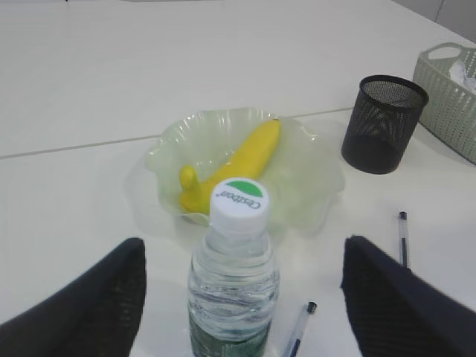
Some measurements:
If a function returns true when its first argument is nearer the camera, does `check(the bottle seen at (x=233, y=277), the banana)` return true? Answer: Yes
If a radar at the camera scanned the scene, which of the banana or the bottle seen at (x=233, y=277) would give the longer echo delay? Answer: The banana
